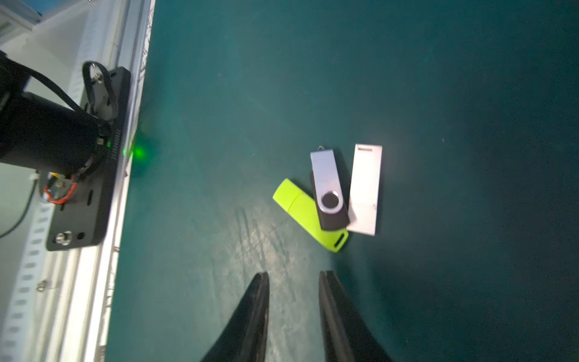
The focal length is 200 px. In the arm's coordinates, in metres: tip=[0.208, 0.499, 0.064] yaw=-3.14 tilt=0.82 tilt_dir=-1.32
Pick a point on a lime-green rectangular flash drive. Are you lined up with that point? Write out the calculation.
Lime-green rectangular flash drive: at (292, 199)
Spot straight below the gripper: (307, 276)
Gap right in the image ≈ -0.009 m
Gap up in the image ≈ 0.049 m
Image right, in the arm's axes = (cos(yaw), sin(yaw)) = (cos(-3.14), sin(-3.14)) = (-1.000, -0.002)
Image up, in the arm's axes = (-sin(yaw), cos(yaw)) = (0.002, -1.000)
Move = gap right × image right + gap up × image up = -0.009 × (-1.000, -0.002) + 0.049 × (0.002, -1.000) = (0.009, -0.049) m
Goal = tip + move = (0.208, 0.499) + (0.009, -0.049) = (0.217, 0.450) m
Length of the move = √(0.009² + (-0.049)²) = 0.050 m
Lined up (within 0.02 m)? 0.050 ≥ 0.02, so no
